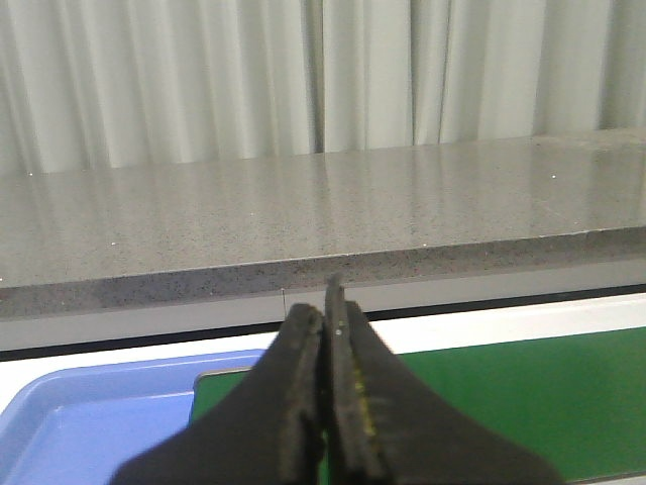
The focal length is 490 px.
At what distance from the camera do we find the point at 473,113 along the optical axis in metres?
1.22

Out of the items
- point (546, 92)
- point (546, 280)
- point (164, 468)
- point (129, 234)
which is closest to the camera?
point (164, 468)

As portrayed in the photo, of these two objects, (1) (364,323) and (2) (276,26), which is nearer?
(1) (364,323)

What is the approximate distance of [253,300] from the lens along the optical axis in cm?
60.2

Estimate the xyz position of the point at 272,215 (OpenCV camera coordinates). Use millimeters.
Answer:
(-79, -7, 752)

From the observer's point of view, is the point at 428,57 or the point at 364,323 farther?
the point at 428,57

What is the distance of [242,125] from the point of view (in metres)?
1.15

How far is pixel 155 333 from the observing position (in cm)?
60.6

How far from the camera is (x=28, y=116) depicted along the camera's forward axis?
1.11m

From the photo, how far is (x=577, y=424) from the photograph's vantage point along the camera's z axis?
0.35 metres

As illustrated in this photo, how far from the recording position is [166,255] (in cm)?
62.9

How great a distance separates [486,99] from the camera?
1.22m

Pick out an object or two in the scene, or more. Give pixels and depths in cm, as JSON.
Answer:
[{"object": "green conveyor belt", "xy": [506, 403], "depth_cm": 37.3}, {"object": "blue tray", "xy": [91, 424], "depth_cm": 47.5}]

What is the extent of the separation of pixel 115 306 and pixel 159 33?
2.325ft

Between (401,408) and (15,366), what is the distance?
641mm

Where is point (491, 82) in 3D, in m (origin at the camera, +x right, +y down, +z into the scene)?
(0.404, -0.332, 1.202)

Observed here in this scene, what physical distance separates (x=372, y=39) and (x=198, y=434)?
1135mm

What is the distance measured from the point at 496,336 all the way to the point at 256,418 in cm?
54.5
